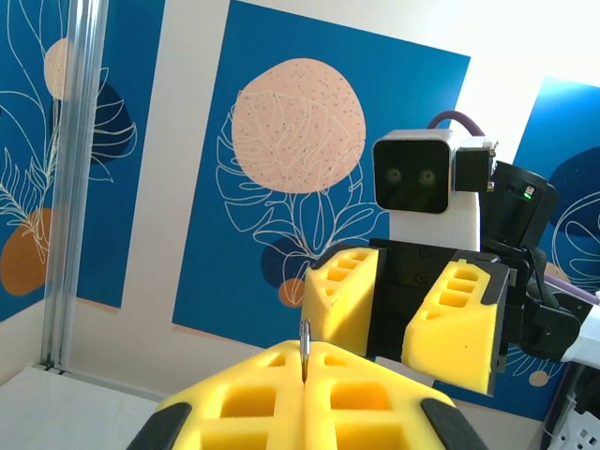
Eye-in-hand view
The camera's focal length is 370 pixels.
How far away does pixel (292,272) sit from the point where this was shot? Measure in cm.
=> 70.8 centimeters
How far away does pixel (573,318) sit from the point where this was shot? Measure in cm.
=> 26.6 centimeters
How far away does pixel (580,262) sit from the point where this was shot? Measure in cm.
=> 65.8 centimeters
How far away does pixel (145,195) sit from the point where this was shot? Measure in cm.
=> 70.2 centimeters
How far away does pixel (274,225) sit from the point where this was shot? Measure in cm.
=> 69.2 centimeters
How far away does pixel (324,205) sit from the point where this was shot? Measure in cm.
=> 67.7 centimeters
